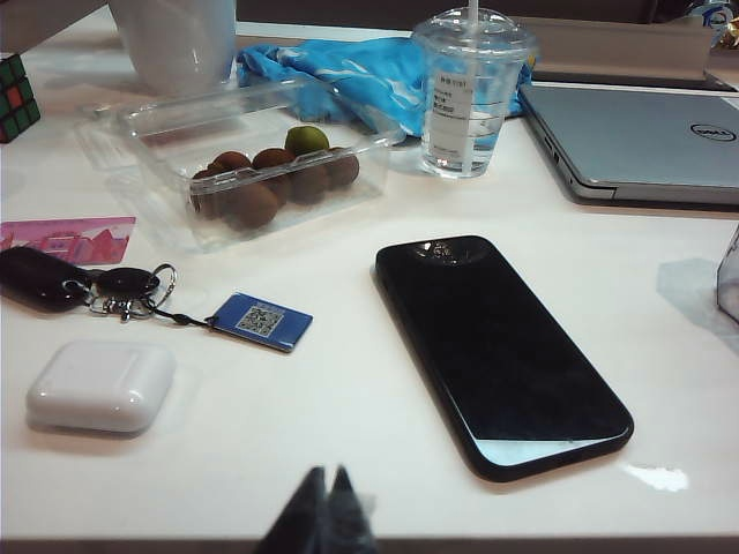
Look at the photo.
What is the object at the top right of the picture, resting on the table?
It is a grey Dell laptop.
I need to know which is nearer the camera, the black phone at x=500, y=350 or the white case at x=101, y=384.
The white case
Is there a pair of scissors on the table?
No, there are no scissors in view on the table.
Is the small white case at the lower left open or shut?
The small white case is shut.
